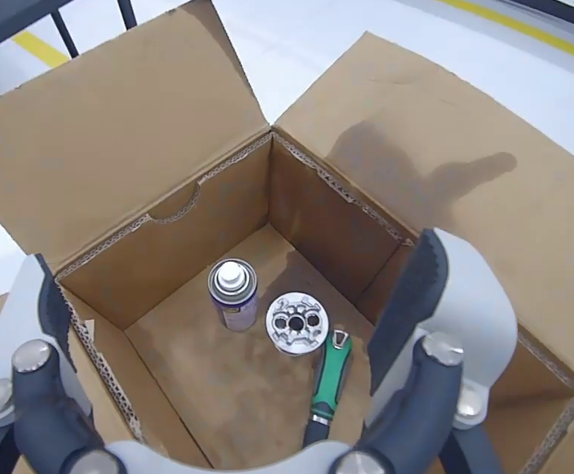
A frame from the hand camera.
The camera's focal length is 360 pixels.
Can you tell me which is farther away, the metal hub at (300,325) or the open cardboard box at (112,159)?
The metal hub.
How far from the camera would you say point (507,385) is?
292 millimetres.
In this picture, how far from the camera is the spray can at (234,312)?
327 millimetres.
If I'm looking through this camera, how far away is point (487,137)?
280 millimetres.
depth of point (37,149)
227 millimetres.
